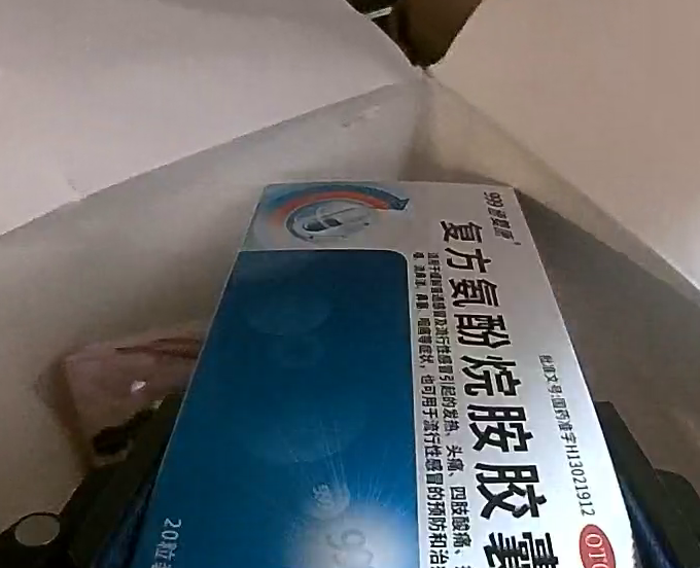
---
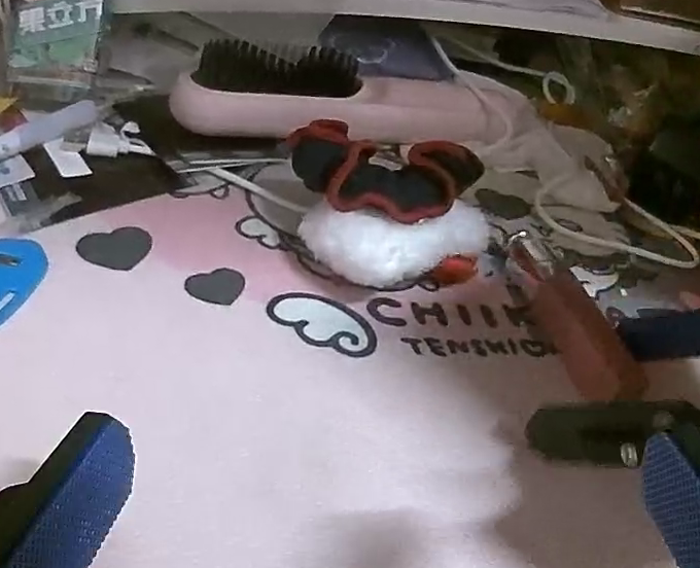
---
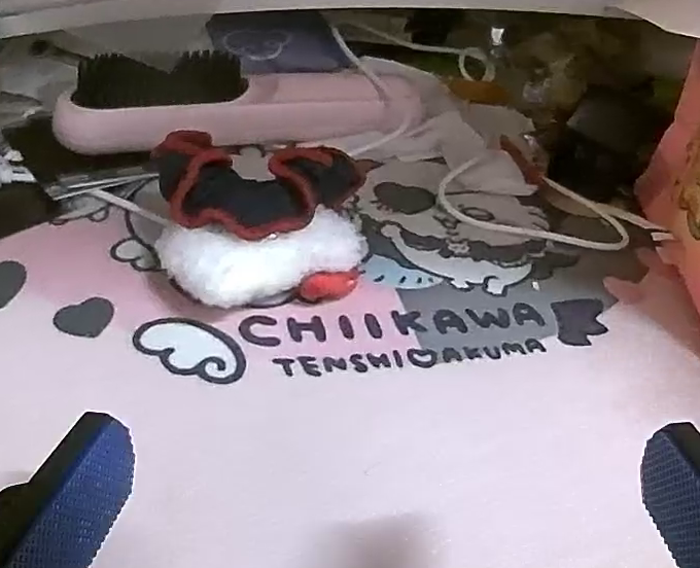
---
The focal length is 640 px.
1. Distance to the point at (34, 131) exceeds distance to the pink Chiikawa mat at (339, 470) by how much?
About 0.097 metres
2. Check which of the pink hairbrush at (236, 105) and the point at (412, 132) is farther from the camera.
The point at (412, 132)
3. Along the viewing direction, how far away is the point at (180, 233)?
About 0.212 metres
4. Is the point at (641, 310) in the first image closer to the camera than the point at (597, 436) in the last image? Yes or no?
Yes
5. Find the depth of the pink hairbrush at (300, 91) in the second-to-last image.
About 0.294 metres
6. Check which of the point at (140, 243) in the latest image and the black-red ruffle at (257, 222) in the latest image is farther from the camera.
The point at (140, 243) in the latest image
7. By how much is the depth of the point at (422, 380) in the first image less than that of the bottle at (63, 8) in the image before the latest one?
0.155 metres
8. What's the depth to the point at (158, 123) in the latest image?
About 0.275 metres
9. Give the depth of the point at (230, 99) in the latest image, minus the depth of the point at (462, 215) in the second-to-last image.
0.051 metres
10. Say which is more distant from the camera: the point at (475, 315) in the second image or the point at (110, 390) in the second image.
The point at (475, 315) in the second image
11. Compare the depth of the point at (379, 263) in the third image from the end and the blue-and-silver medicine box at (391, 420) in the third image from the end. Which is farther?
The point at (379, 263) in the third image from the end
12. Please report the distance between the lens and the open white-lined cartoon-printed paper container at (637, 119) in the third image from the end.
About 0.145 metres
